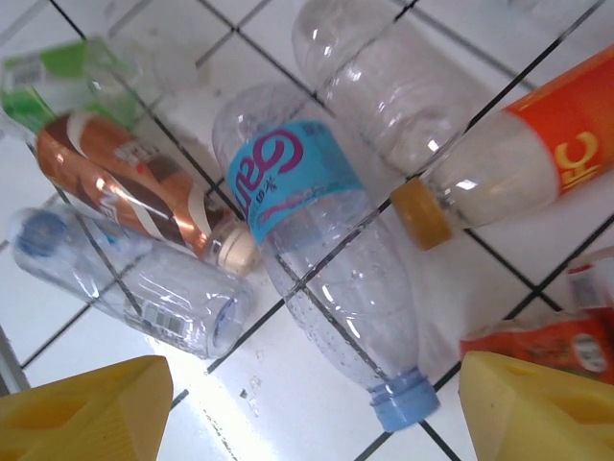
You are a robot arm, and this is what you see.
> If a wiper moved leftward across the whole photo, which would it pass later, the blue-labelled bottle near [307, 240] or the orange-labelled bottle near [508, 163]?
The blue-labelled bottle
> The brown bottle near [125, 182] sits toward which compass direction, west or east, if this photo was taken with the camera level and looking south?
East
> If the brown bottle near [125, 182] were pushed directly away from the orange-labelled bottle near [508, 163], would it move to the left or right in the image?
Left
